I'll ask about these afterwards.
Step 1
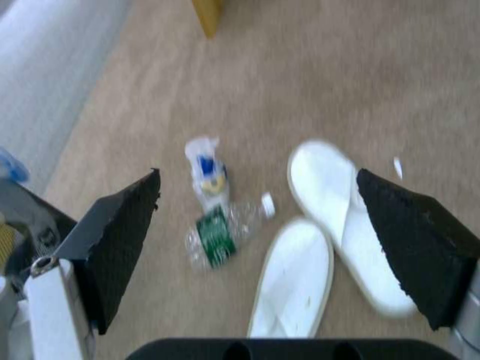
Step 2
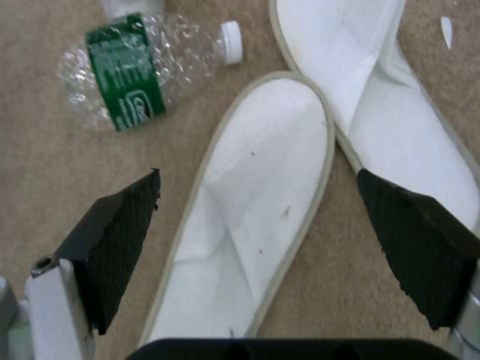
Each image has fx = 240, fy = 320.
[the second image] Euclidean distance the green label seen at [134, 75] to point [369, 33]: 207 mm
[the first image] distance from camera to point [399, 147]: 402 mm
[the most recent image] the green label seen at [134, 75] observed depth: 216 mm
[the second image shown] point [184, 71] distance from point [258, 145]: 104 mm
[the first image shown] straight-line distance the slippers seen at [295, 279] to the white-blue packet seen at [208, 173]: 223 mm
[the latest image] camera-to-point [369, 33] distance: 195 mm
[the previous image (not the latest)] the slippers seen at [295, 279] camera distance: 361 mm
